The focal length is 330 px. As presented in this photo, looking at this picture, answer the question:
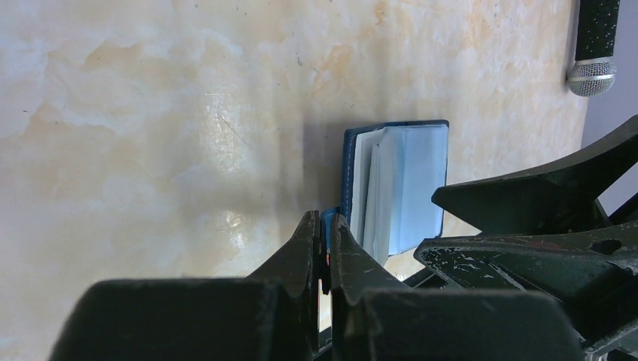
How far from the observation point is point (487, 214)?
0.213 m

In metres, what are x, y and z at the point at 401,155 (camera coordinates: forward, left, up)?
(0.235, -0.056, 0.018)

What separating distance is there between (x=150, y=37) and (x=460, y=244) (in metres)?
0.165

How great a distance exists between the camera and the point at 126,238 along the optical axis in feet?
0.449

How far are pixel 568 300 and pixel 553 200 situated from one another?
7.0 cm

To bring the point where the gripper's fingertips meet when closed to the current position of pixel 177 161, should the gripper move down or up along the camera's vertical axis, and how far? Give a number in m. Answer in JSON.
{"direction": "up", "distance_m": 0.028}

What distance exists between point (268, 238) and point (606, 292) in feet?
0.517

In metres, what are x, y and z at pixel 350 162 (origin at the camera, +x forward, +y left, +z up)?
(0.191, -0.016, 0.010)

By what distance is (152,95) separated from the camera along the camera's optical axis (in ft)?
0.437

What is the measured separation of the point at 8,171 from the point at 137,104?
0.156ft

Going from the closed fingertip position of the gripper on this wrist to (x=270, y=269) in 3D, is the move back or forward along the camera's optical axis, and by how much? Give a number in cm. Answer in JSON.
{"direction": "back", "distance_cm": 6.8}

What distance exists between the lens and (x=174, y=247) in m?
0.151

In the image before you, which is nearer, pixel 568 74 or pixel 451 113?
pixel 451 113

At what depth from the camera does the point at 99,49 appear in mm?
120

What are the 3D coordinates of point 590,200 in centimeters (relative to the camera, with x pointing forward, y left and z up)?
(18.5, -15.3, -1.1)

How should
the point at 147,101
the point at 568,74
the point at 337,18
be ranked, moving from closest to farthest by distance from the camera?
the point at 147,101
the point at 337,18
the point at 568,74

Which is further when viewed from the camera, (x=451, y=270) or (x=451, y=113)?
(x=451, y=113)

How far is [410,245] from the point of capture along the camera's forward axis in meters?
0.260

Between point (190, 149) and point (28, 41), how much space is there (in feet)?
0.209

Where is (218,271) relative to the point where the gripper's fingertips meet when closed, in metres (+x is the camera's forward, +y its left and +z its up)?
(0.018, 0.055, -0.027)

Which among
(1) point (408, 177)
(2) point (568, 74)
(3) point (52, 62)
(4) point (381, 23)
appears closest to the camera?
(3) point (52, 62)

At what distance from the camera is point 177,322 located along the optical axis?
3.1 cm

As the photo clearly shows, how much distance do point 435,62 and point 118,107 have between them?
21.8 centimetres

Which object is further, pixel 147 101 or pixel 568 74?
pixel 568 74

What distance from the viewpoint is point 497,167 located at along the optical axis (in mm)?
357

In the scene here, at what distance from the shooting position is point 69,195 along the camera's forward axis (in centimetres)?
12.2

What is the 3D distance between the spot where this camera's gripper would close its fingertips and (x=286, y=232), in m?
0.048
